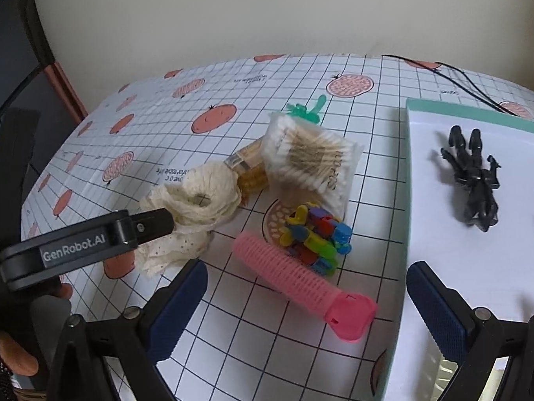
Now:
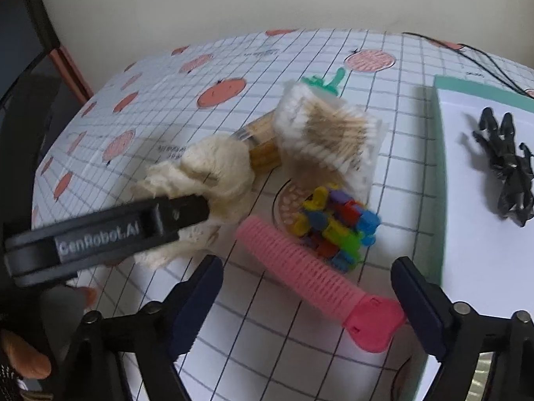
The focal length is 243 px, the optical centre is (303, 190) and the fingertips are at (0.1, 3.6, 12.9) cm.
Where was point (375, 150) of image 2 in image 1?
[350, 171]
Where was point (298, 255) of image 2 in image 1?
[284, 263]
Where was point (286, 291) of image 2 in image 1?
[276, 294]
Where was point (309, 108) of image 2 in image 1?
[292, 137]
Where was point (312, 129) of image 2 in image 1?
[294, 155]
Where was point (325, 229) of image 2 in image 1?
[305, 240]
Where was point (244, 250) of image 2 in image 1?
[239, 260]
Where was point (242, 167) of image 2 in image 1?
[232, 188]
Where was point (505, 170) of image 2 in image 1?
[469, 182]
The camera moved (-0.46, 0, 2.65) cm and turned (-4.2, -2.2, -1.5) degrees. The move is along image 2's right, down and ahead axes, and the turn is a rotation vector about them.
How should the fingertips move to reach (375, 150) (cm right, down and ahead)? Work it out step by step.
Match in image 1: (350, 171)
Lens distortion: too large to triangulate
Depth ~ 16.9 cm
Right of the camera ~ 5.1 cm
Down from the camera ~ -2.9 cm
From the fingertips = (right, down, depth) - fingertips = (5.1, -2.9, 16.9) - (0.1, 3.6, 12.9) = (5.0, -6.5, 4.0) cm
Between the fingers? no
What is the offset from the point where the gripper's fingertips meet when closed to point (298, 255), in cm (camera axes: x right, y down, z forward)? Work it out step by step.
Match in image 1: (284, 263)
Lens distortion: too large to triangulate
Depth ~ 12.3 cm
Right of the camera = (x - centre x) * depth / focal length = (298 - 303) * 12.3 / 243 = -0.3 cm
Down from the camera = (y - centre y) * depth / focal length = (255 - 190) * 12.3 / 243 = 3.3 cm
From the fingertips = (right, down, depth) - fingertips = (-0.3, 3.3, 12.3) - (0.1, 3.6, 12.9) = (-0.4, -0.3, -0.6) cm
Between the fingers? yes
